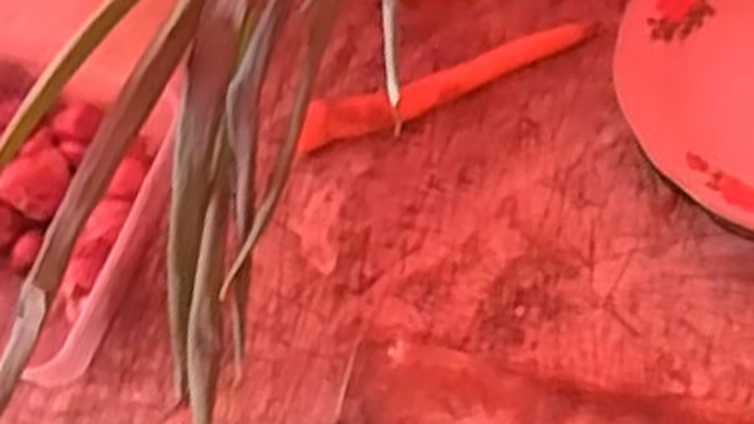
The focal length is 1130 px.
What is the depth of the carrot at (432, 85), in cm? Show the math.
Opposite edges: (303, 128), (586, 38)
Physical size ≈ 16.2 cm
Size in the image = √((586 - 303)² + (128 - 38)²) = 297 px
Distance = focal length × physical size / size in the image = 1130 × 16.2 / 297 = 61.6 cm
